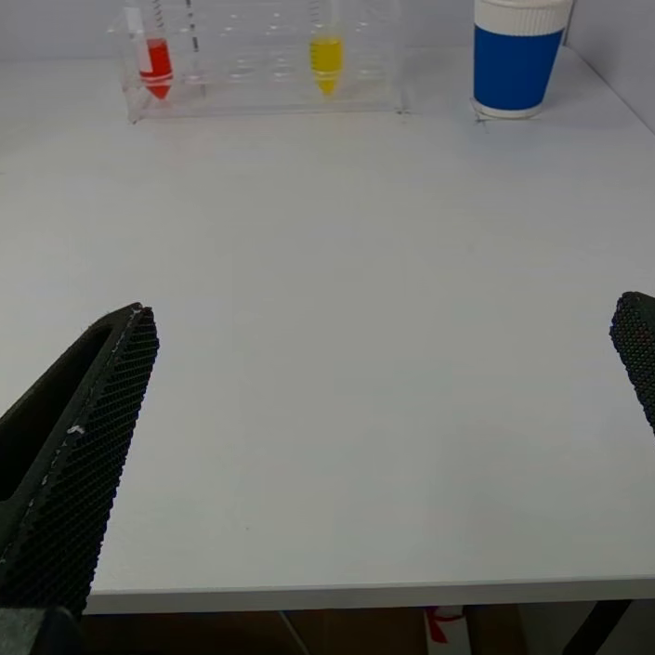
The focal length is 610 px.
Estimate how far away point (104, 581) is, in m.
0.22
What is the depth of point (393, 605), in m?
0.22
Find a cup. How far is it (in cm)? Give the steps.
Pixel: (521, 43)
Edges: (475, 58), (554, 59)
Size in the image = sqrt((554 - 475)^2 + (59 - 58)^2) = 79 px
Actual size: about 6.0 cm
Distance from the camera = focal length * actual size / size in the image = 610 * 6.0 / 79 = 46.3 cm
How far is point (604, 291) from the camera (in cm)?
33.1
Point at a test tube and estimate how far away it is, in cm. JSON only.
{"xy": [331, 49], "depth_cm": 49.5}
